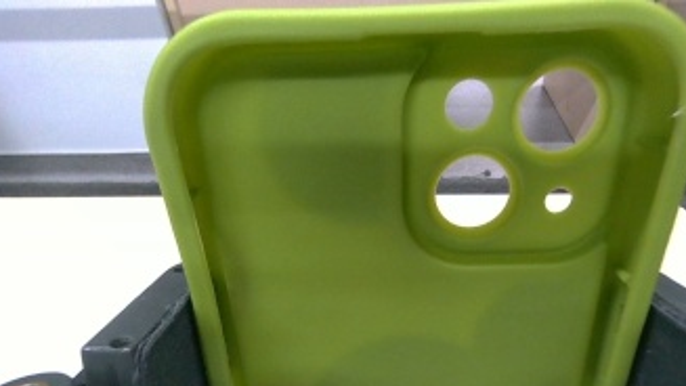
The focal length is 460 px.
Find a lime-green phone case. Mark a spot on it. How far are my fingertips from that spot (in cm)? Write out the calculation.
Where the fingertips would meet: at (401, 277), depth ≈ 11.2 cm
Lime-green phone case: at (416, 315), depth ≈ 7.7 cm
Forward = object depth - fingertip depth = 7.7 - 11.2 = -3.5 cm
Right of the fingertips ≈ 0.0 cm
Down from the fingertips ≈ 0.4 cm
Straight-line distance = √(forward² + right² + down²) = √((-3.5)² + 0.0² + 0.4²) = 3.5 cm
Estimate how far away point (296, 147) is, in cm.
6.7
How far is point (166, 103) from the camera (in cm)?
6.0
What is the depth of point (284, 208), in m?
0.070
